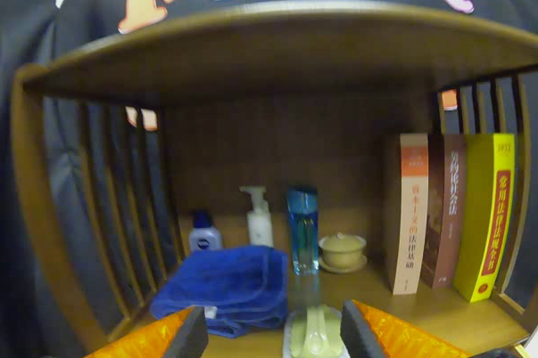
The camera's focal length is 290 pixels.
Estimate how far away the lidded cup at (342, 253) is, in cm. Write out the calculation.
Actual size: about 8.8 cm
Opposite edges: (320, 253), (364, 253)
Apparent size = 364 - 320 = 44 px
Depth = focal length * actual size / apparent size = 290 * 8.8 / 44 = 58.0 cm
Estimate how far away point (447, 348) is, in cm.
8.2
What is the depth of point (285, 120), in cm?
60.3
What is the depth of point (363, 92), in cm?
56.3
